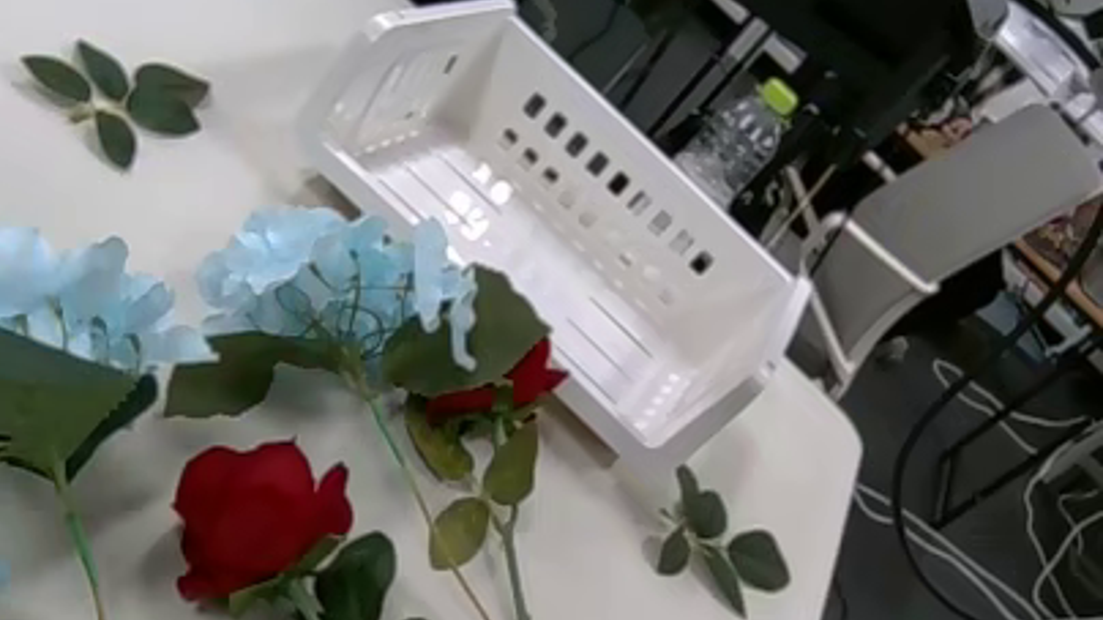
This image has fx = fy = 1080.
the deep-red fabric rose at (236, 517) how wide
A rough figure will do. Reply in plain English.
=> Width-wise, the deep-red fabric rose at (236, 517) comes in at 0.07 metres.
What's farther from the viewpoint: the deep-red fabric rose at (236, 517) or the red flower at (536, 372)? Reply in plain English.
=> In this photo, of the deep-red fabric rose at (236, 517) and the red flower at (536, 372), the more distant one is the red flower.
